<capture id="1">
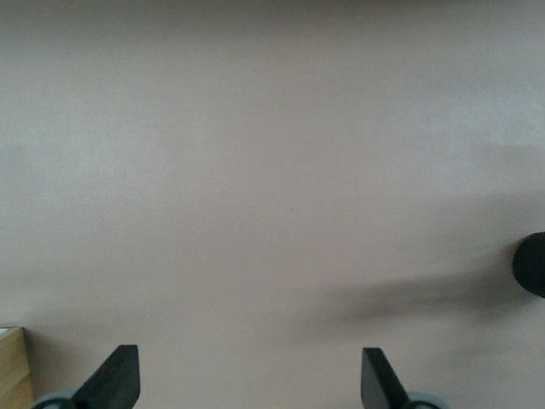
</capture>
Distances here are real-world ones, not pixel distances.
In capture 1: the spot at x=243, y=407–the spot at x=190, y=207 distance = 0.327 metres
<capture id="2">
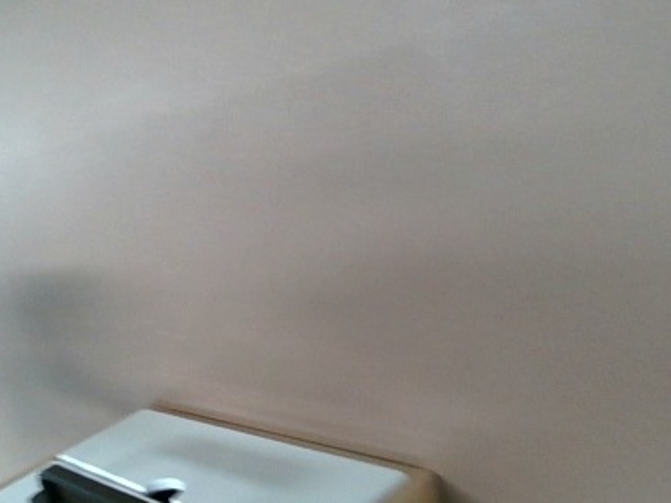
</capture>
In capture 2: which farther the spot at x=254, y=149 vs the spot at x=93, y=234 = the spot at x=93, y=234
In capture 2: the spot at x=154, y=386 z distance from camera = 0.677 metres
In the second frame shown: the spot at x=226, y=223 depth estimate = 0.531 metres
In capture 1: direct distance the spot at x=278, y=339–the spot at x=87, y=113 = 0.443 metres
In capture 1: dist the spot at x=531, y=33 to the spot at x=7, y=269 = 0.854 metres
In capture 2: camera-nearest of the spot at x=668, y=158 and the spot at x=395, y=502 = the spot at x=668, y=158
